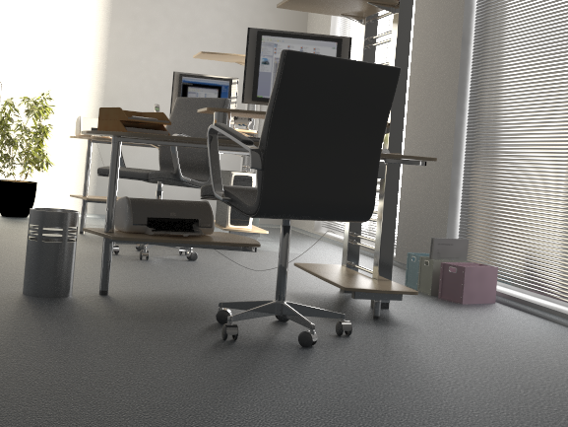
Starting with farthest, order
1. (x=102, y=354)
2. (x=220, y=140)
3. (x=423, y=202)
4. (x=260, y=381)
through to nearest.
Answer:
(x=423, y=202) → (x=220, y=140) → (x=102, y=354) → (x=260, y=381)

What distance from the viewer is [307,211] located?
318cm

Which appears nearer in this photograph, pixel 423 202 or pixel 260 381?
pixel 260 381

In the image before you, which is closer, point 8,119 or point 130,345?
point 130,345

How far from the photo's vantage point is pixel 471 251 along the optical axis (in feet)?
17.2

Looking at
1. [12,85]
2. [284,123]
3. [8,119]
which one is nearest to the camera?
[284,123]

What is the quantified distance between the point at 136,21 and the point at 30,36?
3.23 ft

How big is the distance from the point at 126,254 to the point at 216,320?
2139mm

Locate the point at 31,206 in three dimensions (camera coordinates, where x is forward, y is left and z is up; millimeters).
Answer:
(7757, 2196, 67)

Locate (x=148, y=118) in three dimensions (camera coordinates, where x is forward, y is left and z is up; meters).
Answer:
(4.07, 0.63, 0.44)

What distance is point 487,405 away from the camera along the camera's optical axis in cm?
256

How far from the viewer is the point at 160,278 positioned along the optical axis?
465 centimetres

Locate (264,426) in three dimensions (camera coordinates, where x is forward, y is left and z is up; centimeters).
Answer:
(222, 5, -53)

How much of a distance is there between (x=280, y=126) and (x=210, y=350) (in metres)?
0.80

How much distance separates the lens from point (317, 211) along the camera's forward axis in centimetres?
320

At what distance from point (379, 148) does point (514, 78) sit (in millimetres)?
1890

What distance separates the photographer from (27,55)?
8.14 m

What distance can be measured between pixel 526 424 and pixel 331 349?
933mm

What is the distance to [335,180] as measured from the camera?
3209 mm

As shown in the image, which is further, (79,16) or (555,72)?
(79,16)

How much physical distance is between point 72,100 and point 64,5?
888 mm

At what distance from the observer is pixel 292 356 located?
303cm

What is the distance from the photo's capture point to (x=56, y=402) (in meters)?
2.30
